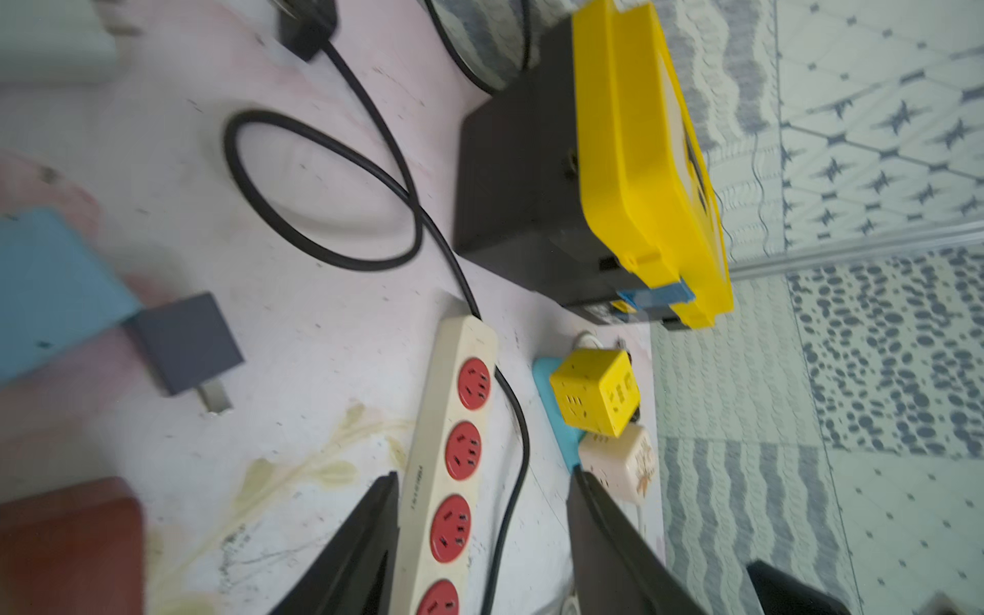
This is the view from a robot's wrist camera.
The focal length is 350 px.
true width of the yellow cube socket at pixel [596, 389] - 3.1 inches.
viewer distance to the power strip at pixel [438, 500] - 8.9 inches.
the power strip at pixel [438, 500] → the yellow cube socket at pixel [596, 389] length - 6.6 inches.
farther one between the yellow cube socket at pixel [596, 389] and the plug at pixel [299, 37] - The yellow cube socket.
